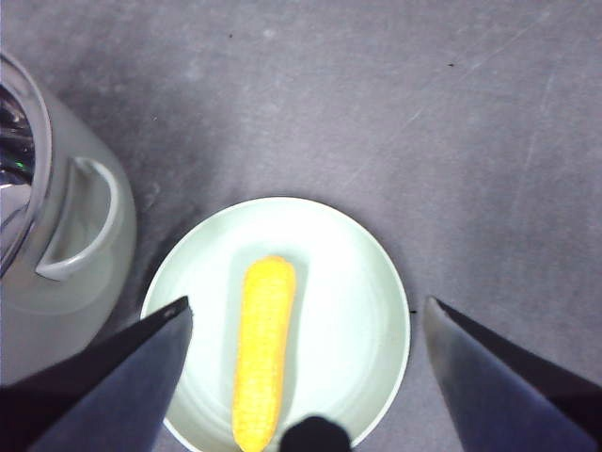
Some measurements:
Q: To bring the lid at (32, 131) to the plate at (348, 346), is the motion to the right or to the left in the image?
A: right
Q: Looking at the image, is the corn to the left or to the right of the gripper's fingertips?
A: left
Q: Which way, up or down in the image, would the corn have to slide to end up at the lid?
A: up
